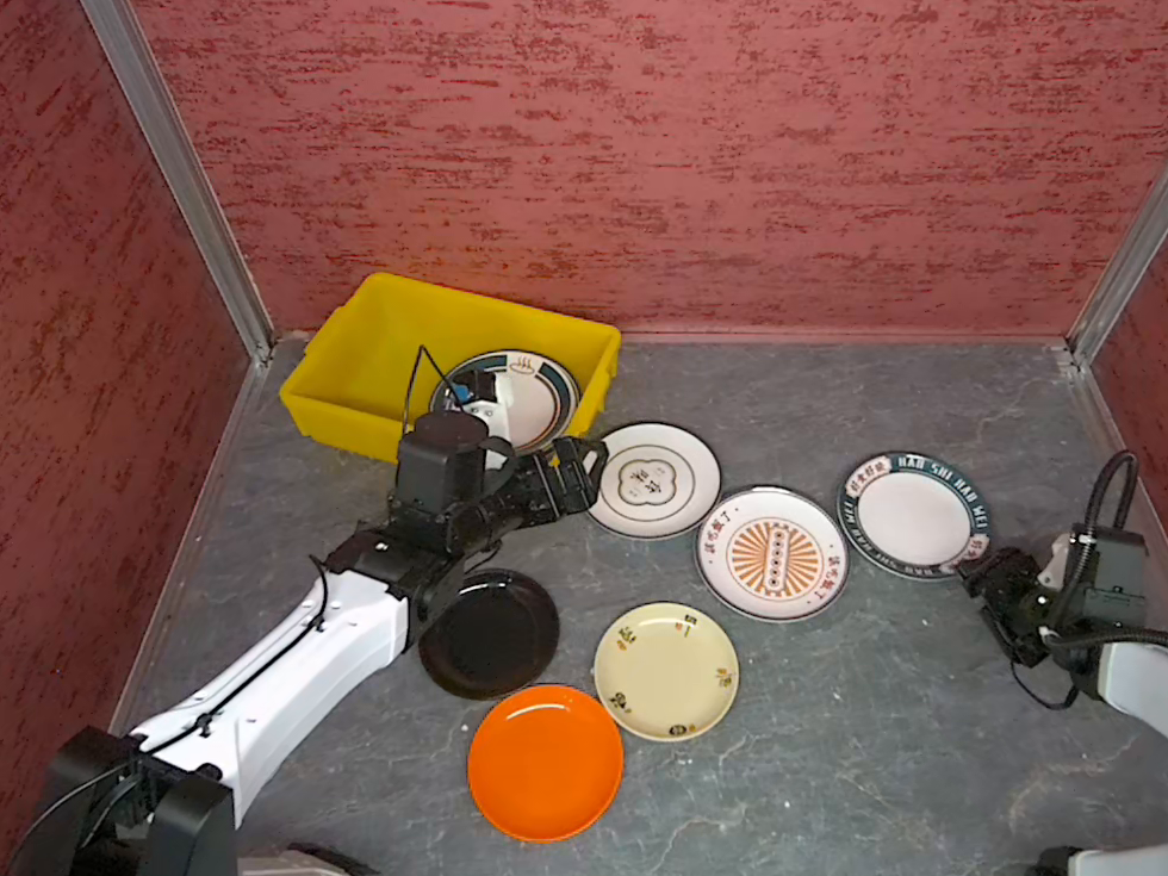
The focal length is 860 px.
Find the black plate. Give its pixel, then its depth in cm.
(489, 621), 93.3 cm
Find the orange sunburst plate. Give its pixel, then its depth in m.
(766, 552), 1.019 m
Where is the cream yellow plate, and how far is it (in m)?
(664, 670), 0.916 m
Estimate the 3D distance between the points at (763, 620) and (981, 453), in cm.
40.0
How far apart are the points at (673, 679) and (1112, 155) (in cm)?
82.8
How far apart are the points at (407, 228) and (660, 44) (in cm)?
41.4
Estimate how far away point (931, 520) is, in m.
1.073
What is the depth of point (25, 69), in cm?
80.3
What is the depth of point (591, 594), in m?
0.982
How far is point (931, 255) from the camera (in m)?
1.174
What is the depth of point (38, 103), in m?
0.825
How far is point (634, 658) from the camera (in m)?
0.919
